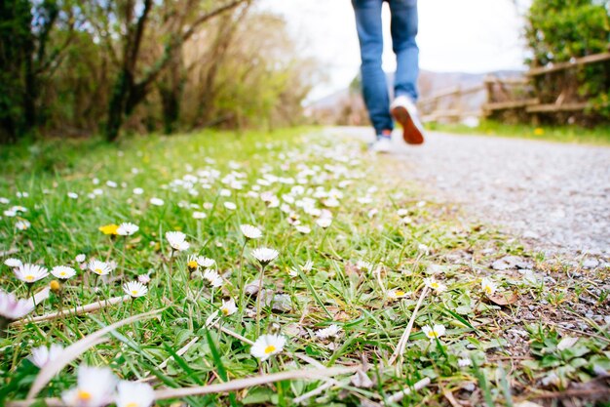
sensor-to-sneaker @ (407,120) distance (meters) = 2.17
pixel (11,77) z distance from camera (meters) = 2.62
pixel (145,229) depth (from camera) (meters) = 1.32
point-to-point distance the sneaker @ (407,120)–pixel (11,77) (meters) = 2.31
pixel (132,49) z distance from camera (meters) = 3.03
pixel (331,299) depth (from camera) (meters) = 0.95
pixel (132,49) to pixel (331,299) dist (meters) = 2.73
